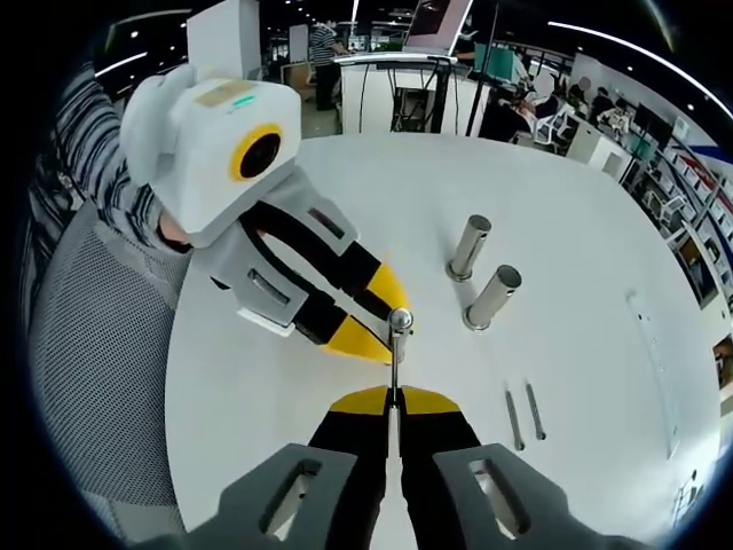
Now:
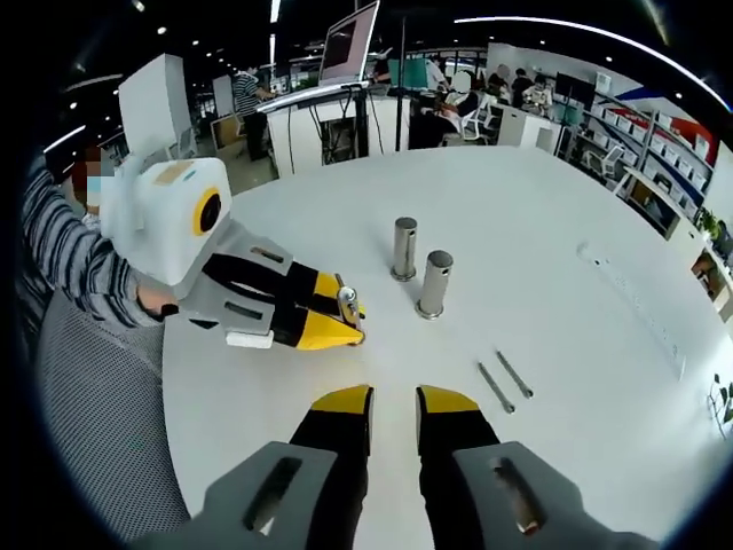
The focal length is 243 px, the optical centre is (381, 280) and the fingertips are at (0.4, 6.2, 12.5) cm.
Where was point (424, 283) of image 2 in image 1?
[481, 293]
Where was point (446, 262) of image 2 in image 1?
[514, 282]
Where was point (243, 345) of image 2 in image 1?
[261, 325]
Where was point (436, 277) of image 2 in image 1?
[498, 293]
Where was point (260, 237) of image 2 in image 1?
[323, 198]
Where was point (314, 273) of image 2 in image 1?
[375, 263]
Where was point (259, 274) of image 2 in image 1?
[308, 245]
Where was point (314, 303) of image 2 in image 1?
[361, 298]
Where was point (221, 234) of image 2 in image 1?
[277, 181]
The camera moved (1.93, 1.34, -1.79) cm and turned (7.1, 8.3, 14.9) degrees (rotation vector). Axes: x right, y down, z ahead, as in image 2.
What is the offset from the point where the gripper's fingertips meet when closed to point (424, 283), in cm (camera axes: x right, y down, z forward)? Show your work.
In image 1: (481, 293)
Lens distortion: too large to triangulate
Depth by eye: about 19.9 cm
Right of the camera = (x - centre x) * depth / focal length = (424 - 381) * 19.9 / 243 = 3.5 cm
Down from the camera = (y - centre y) * depth / focal length = (283 - 280) * 19.9 / 243 = 0.2 cm
Offset = (right, down, depth) - fingertips = (3.5, 0.2, 19.9) - (0.4, 6.2, 12.5) = (3.1, -6.0, 7.4) cm
If I closed now, would that point be between the fingertips? no
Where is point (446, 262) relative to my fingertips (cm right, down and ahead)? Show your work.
In image 1: (514, 282)
Lens distortion: too large to triangulate
Depth by eye: about 17.3 cm
Right of the camera = (x - centre x) * depth / focal length = (446 - 381) * 17.3 / 243 = 4.6 cm
Down from the camera = (y - centre y) * depth / focal length = (262 - 280) * 17.3 / 243 = -1.3 cm
Offset = (right, down, depth) - fingertips = (4.6, -1.3, 17.3) - (0.4, 6.2, 12.5) = (4.2, -7.5, 4.8) cm
If I closed now, would that point be between the fingertips? no
